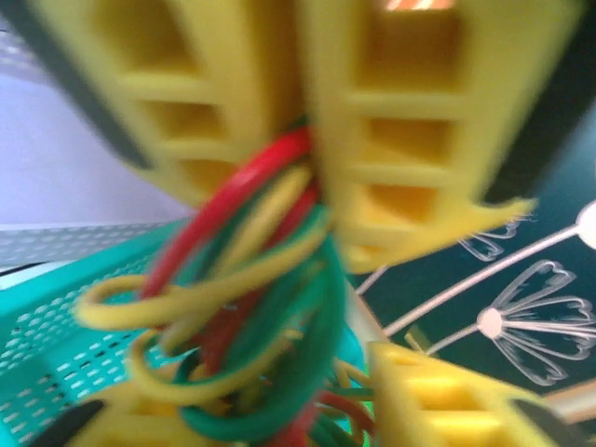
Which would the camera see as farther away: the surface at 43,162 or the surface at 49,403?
The surface at 43,162.
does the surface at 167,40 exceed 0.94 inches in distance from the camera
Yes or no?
Yes.
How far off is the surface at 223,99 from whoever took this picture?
1.5 inches.
